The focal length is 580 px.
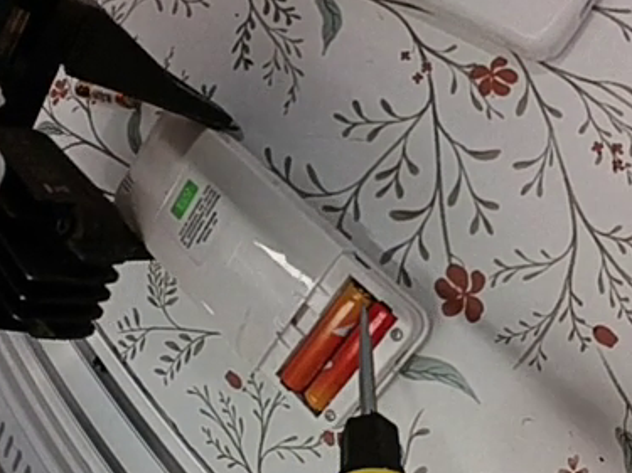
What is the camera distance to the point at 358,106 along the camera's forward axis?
20.6cm

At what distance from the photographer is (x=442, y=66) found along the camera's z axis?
193 mm

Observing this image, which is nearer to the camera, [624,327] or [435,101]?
[624,327]

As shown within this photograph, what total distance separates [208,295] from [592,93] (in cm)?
15.1

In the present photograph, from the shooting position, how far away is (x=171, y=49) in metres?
0.26

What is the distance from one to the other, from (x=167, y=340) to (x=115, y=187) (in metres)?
0.08

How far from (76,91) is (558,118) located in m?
0.24

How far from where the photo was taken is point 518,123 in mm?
178

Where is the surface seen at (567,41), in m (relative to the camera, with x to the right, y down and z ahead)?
(0.078, -0.064, 0.165)

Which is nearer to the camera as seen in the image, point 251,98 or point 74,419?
point 251,98

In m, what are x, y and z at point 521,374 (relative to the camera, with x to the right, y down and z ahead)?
(0.064, 0.043, 0.168)

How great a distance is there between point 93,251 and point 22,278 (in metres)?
0.02

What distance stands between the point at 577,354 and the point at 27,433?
276mm

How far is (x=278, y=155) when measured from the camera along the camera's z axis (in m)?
0.22

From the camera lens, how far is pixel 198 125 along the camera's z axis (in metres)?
0.22

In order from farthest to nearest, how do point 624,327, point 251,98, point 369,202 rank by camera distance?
point 251,98 → point 369,202 → point 624,327

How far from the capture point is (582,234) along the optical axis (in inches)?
6.47

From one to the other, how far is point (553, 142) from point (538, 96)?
17 mm

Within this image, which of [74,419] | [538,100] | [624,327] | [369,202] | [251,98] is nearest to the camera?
[624,327]

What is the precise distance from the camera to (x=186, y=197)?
0.21 meters

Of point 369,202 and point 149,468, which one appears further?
point 149,468

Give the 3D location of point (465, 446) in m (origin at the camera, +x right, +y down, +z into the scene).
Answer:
(0.048, 0.068, 0.173)

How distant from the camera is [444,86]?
0.629 feet
